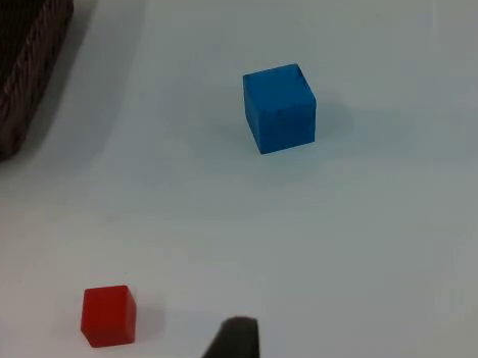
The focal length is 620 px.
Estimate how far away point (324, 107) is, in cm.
56.8
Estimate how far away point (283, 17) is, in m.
0.66
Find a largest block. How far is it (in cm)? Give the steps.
Position in the image: (279, 108)
Opposite edges: (271, 69), (290, 148)
Apparent size = √((290 - 271)² + (148 - 69)²) = 81 px
Physical size ≈ 6.9 cm
Distance = focal length × physical size / apparent size = 620 × 6.9 / 81 = 52.8 cm
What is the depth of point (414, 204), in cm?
49.2
